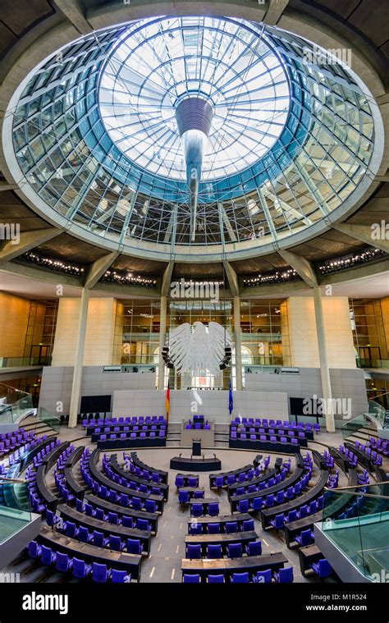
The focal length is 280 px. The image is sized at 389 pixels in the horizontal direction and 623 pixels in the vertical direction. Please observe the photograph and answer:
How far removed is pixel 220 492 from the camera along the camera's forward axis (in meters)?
13.8

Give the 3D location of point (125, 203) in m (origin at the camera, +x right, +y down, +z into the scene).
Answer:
(-5.62, -8.88, 22.88)

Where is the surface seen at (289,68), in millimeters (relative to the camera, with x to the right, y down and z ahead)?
(5164, -13233, 15203)

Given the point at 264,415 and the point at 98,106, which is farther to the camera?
the point at 264,415

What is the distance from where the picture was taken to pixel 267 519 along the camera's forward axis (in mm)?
10367

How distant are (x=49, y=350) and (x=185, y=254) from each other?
63.0ft

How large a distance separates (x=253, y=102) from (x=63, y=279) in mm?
20131

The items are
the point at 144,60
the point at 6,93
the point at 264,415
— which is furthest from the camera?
the point at 264,415

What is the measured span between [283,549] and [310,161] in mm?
20705

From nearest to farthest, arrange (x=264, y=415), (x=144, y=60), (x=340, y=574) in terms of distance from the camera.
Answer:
(x=340, y=574) → (x=144, y=60) → (x=264, y=415)

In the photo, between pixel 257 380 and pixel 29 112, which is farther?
pixel 257 380

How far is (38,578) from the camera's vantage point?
7555 mm

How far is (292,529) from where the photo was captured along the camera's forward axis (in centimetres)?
913

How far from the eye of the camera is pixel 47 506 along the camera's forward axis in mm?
10305

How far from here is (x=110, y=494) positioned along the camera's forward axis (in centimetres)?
1196

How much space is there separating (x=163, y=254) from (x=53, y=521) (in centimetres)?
1976

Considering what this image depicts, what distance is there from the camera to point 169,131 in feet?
66.4

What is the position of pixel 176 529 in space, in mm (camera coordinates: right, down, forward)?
(-692, 8183, 10461)

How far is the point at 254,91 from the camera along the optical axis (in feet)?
55.0

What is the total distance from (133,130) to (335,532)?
77.6 ft

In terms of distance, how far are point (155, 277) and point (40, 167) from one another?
596 inches

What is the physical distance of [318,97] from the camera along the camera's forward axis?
14.7m
